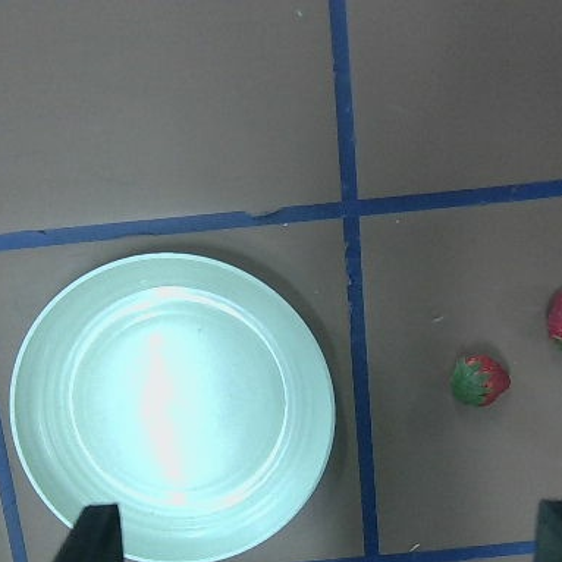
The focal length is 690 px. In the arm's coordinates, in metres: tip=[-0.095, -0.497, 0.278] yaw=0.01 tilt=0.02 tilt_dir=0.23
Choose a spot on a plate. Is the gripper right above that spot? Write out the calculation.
Plate: pixel (170, 389)
Going straight down, the gripper lands at: (297, 329)
Error right in the picture ≈ -0.080 m
Error up in the picture ≈ -0.039 m
Picture right, in the arm's axes = (cos(yaw), sin(yaw)) = (cos(0.01), sin(0.01)) = (1.000, 0.010)
Picture up, in the arm's axes = (-sin(yaw), cos(yaw)) = (-0.010, 1.000)
Move = error right · picture right + error up · picture up = -0.080 · (1.000, 0.010) + (-0.039) · (-0.010, 1.000) = (-0.080, -0.040) m
Goal = tip + move = (-0.095, -0.497) + (-0.080, -0.040) = (-0.175, -0.537) m
Distance to move = √((-0.080)² + (-0.040)²) = 0.089 m
Lined up (within 0.02 m)? 0.089 ≥ 0.02, so no
